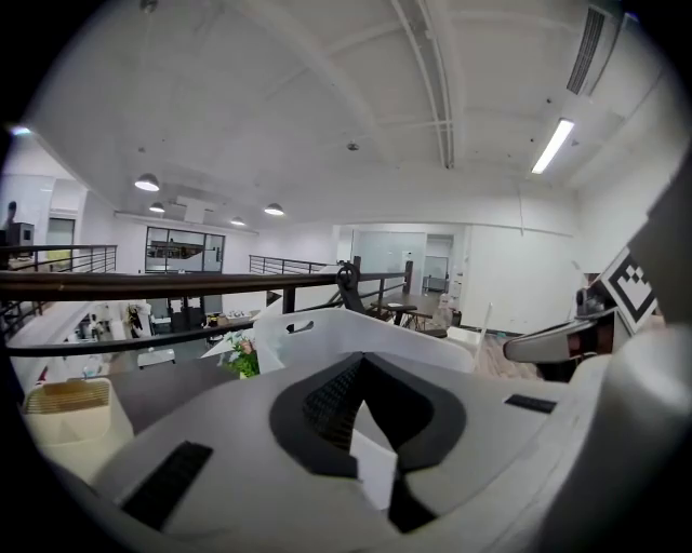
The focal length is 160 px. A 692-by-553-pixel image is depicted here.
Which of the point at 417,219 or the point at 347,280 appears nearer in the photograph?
the point at 347,280

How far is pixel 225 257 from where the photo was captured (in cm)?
489.9

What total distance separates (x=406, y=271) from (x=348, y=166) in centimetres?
295.7

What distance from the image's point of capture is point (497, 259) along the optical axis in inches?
105.92

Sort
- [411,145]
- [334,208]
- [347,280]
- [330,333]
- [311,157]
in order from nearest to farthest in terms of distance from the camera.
[330,333] < [347,280] < [411,145] < [311,157] < [334,208]

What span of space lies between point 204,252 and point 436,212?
274.85 inches

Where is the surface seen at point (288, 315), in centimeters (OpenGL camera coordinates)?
(-15.6, -10.2, -34.8)

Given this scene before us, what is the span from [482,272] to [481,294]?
0.441 m

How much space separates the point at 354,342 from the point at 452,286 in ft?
13.713

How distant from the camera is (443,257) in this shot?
4432 millimetres

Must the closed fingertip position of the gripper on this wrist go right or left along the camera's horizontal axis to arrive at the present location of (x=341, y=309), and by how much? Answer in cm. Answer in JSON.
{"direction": "left", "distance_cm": 5.0}

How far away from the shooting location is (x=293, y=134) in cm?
250.0

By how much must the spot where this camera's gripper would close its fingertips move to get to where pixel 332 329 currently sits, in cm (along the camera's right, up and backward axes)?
(-7.5, -10.9, -32.3)

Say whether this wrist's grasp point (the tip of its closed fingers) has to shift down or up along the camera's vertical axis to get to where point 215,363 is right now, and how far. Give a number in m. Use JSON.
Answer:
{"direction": "down", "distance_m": 0.241}

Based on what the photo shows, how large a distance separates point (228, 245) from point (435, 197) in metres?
6.594

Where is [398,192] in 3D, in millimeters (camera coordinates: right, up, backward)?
(936, 1783, -3427)

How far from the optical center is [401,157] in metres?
3.106

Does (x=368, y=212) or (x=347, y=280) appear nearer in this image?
(x=347, y=280)

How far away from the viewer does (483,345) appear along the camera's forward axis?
7.256 ft

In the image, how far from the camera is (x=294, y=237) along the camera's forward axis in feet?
16.794

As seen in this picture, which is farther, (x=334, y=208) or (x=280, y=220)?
(x=280, y=220)

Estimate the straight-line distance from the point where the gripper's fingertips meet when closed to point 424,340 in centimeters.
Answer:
24.7

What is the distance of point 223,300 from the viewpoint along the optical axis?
4815 mm

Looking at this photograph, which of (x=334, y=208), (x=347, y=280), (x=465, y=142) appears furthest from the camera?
(x=334, y=208)

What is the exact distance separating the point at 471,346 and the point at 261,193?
6340 millimetres

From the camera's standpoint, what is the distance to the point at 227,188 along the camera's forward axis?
393.5cm

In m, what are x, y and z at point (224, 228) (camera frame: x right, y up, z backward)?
(-4.732, 1.540, -4.794)
